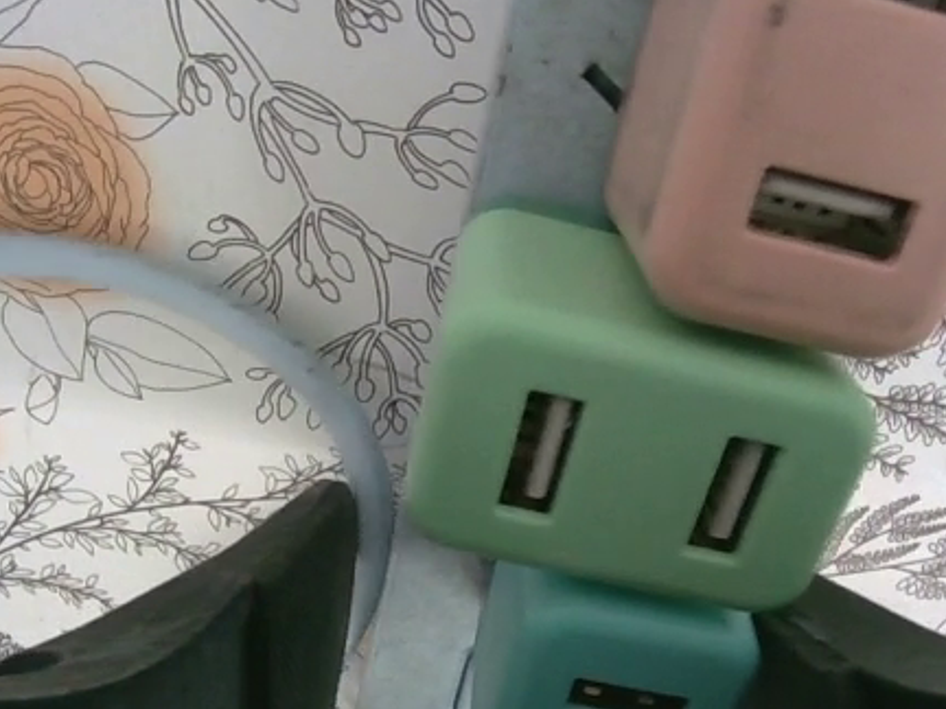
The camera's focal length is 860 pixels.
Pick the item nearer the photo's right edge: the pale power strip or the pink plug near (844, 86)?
the pink plug
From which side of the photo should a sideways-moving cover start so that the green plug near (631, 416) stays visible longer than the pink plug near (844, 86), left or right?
right
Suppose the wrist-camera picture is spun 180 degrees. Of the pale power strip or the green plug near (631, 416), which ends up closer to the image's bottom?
the pale power strip
